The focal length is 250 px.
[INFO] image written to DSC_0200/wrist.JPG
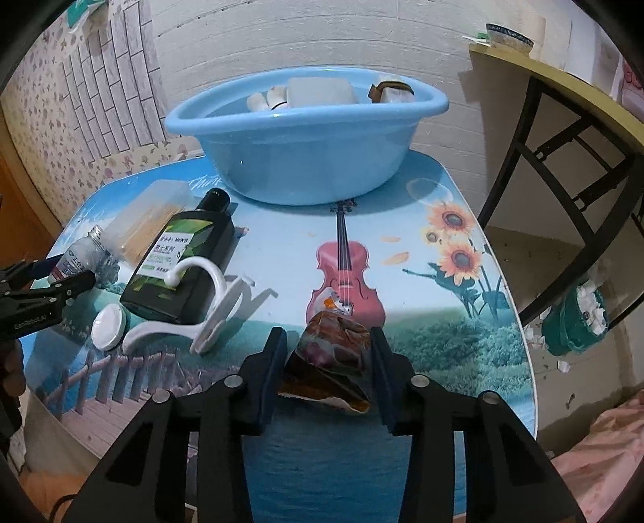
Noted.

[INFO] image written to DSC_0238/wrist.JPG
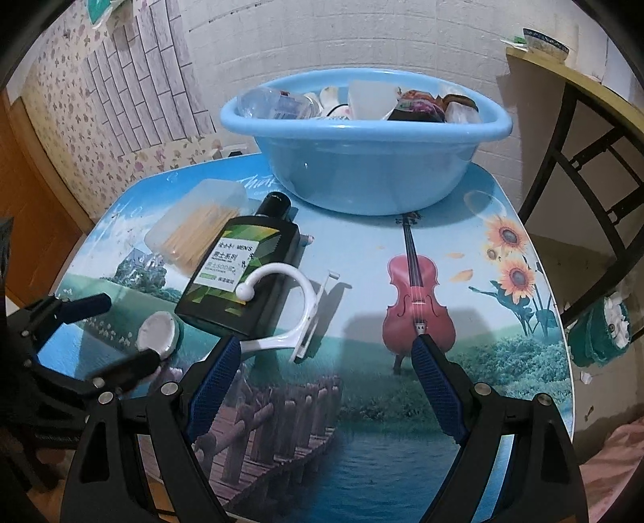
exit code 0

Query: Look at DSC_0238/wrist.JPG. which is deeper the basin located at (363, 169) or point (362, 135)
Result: the basin located at (363, 169)
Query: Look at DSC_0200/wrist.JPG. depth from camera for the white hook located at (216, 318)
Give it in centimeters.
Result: 12.1 cm
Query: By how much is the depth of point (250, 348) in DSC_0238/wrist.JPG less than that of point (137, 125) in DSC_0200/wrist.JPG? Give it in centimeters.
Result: 47.2 cm
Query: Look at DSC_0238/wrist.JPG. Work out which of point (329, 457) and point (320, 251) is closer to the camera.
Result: point (329, 457)
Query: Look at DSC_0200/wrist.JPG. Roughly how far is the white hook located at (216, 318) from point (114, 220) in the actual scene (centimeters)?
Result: 17.2 cm
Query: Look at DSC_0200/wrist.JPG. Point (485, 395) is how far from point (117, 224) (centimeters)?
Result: 28.5 cm
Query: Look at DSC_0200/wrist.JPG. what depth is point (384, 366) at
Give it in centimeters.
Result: 8.7 cm
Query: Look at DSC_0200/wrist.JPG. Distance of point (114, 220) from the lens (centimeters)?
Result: 17.2 cm
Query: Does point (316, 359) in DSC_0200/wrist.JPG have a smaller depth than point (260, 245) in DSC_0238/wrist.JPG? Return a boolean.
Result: true
